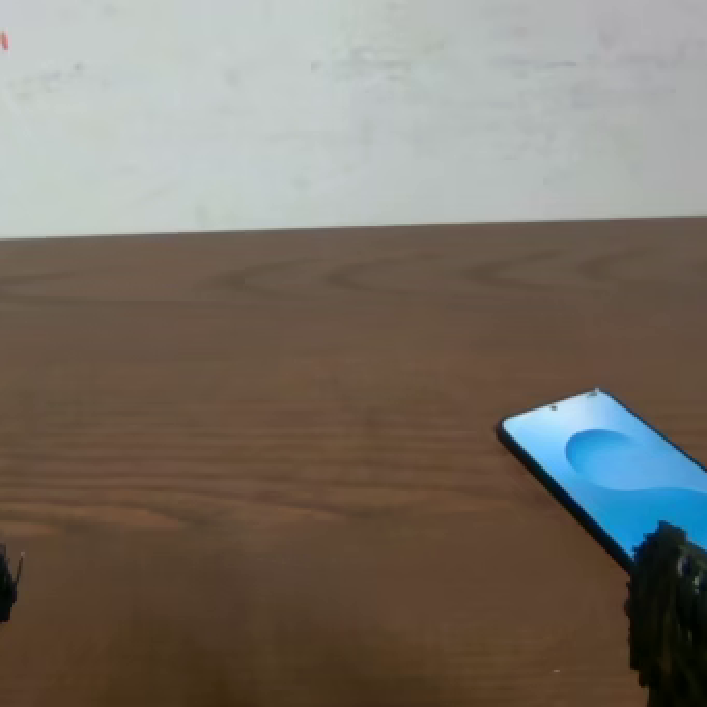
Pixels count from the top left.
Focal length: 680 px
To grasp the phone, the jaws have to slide right.
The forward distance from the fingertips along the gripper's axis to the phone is 7.9 in.
